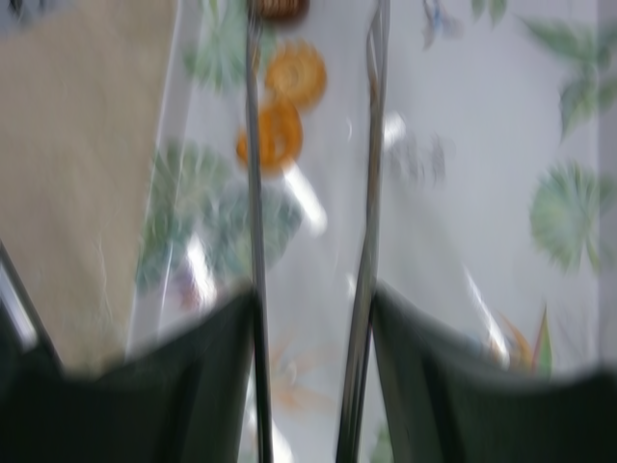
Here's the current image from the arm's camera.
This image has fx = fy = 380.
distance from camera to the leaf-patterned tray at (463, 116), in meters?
0.256
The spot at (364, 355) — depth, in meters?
0.236
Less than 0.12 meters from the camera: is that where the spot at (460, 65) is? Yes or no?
No
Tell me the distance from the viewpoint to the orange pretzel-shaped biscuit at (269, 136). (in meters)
0.240
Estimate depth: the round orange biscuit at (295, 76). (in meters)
0.248
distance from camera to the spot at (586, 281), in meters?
0.249
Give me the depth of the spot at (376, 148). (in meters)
0.249
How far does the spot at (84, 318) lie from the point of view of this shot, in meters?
0.235
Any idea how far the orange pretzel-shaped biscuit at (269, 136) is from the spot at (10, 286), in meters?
0.187
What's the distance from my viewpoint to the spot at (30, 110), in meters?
0.247
